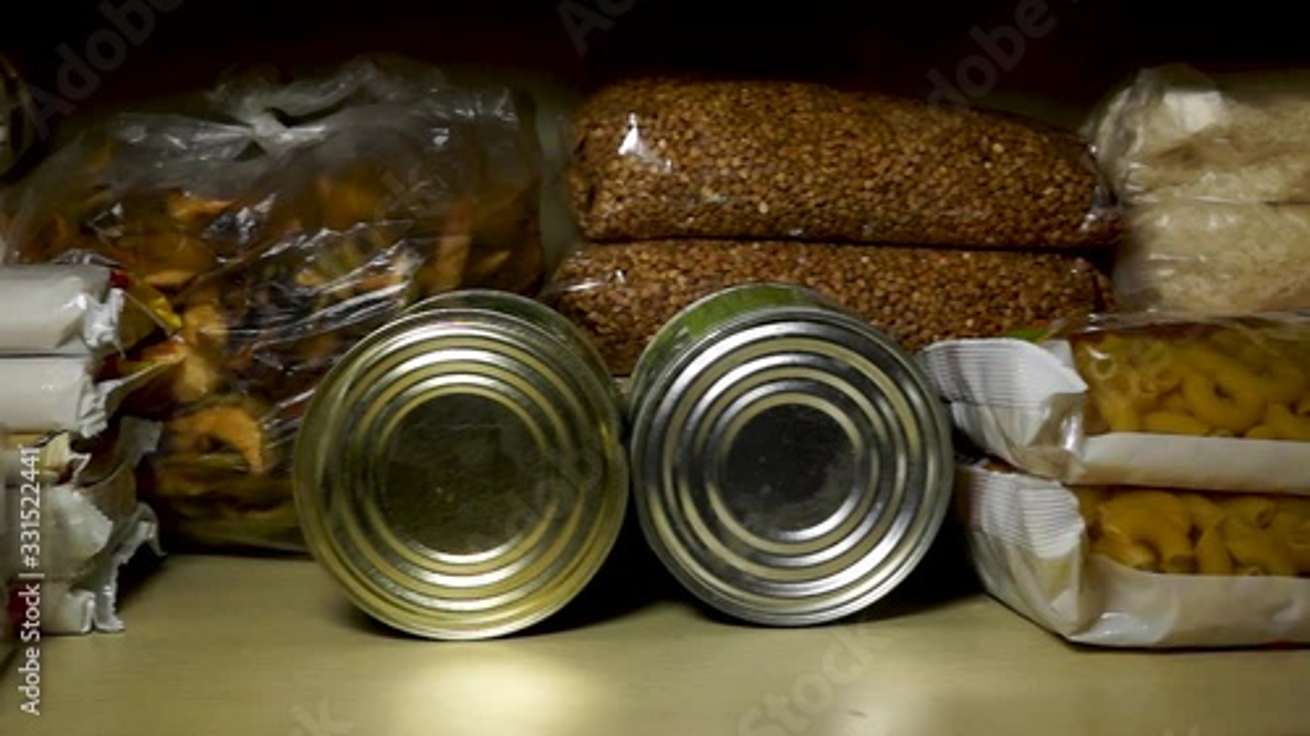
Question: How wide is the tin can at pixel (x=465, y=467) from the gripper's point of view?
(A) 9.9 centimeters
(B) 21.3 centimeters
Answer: A

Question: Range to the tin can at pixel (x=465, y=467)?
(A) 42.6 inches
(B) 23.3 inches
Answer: B

